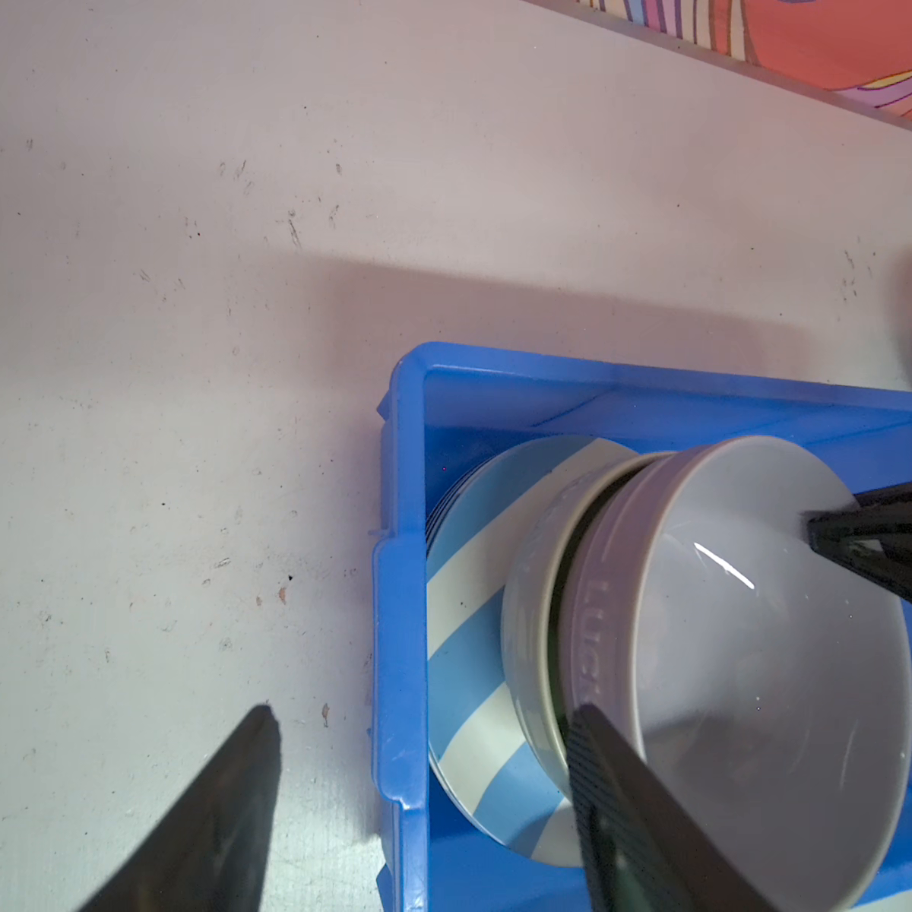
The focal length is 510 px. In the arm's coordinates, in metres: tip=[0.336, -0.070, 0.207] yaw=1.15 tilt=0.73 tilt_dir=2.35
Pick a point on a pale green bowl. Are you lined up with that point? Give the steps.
Pale green bowl: at (530, 624)
Spot straight below the gripper: (307, 626)
Offset right in the image ≈ 0.076 m
Offset up in the image ≈ 0.008 m
Image right, in the arm's axes = (cos(yaw), sin(yaw)) = (cos(1.15), sin(1.15)) = (0.408, 0.913)
Image up, in the arm's axes = (-sin(yaw), cos(yaw)) = (-0.913, 0.408)
Move = offset right × image right + offset up × image up = 0.076 × (0.408, 0.913) + 0.008 × (-0.913, 0.408) = (0.024, 0.073) m
Goal = tip + move = (0.336, -0.070) + (0.024, 0.073) = (0.360, 0.003) m
Length of the move = √(0.024² + 0.073²) = 0.077 m
Lined up (within 0.02 m)? 0.077 ≥ 0.02, so no
